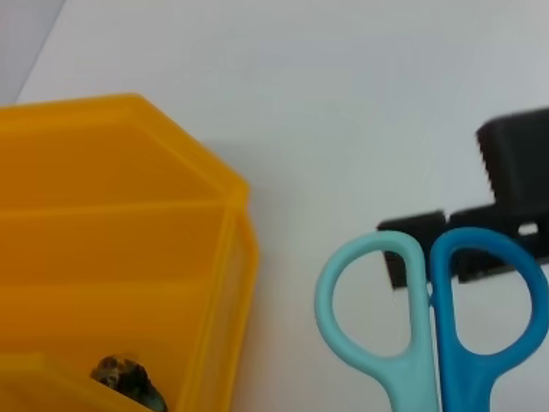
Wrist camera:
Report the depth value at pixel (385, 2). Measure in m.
About 0.589 m.

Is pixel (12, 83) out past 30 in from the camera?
no

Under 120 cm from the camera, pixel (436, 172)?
yes

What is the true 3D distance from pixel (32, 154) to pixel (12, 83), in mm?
~231 mm

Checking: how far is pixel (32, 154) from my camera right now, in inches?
That's 16.1 in.

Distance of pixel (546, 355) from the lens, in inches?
15.2 in, roughly.

